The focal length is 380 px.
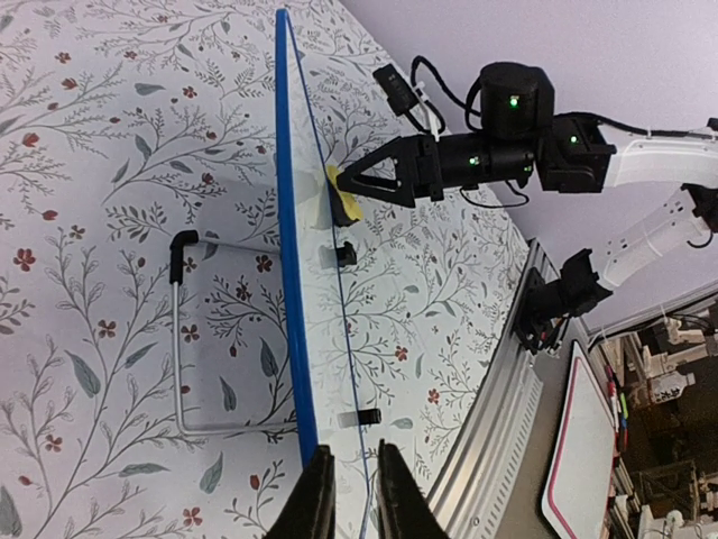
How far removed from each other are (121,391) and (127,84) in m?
0.280

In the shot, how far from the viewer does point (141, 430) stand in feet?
0.685

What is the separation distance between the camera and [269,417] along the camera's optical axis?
0.272 meters

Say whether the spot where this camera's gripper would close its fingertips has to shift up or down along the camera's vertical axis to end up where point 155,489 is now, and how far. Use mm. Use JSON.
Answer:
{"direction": "down", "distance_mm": 95}

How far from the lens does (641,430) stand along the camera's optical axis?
3.190m

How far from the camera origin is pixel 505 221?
707 millimetres

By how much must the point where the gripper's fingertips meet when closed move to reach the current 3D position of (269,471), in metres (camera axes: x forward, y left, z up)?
(0.158, 0.064, -0.102)

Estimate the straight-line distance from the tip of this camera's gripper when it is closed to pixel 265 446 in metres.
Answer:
0.197

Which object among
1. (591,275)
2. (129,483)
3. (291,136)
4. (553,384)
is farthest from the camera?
(553,384)

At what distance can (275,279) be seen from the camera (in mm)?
327

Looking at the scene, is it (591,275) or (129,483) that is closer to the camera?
(129,483)

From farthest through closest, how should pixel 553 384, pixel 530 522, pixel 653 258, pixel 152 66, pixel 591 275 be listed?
pixel 553 384
pixel 591 275
pixel 653 258
pixel 530 522
pixel 152 66

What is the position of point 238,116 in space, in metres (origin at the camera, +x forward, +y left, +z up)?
(0.375, 0.125, 0.158)

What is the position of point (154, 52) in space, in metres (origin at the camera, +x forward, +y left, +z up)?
(0.331, 0.218, 0.230)

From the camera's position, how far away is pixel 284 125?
0.152 metres

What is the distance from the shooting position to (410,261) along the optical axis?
1.502 ft

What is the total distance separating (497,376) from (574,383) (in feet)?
0.923

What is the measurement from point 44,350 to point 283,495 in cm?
19.8

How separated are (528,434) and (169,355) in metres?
0.483

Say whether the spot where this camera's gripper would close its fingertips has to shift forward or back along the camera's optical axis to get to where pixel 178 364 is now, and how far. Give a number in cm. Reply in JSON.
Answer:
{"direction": "forward", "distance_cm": 15.1}

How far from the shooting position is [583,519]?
0.486 m

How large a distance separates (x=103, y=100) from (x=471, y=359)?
0.500 m

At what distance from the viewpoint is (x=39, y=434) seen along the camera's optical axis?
0.537ft

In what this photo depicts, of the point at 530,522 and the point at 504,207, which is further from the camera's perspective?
the point at 504,207

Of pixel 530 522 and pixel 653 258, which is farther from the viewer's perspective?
pixel 653 258

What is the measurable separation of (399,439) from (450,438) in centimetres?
7.7

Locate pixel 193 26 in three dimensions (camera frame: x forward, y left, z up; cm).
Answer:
(38.4, 20.2, 29.6)
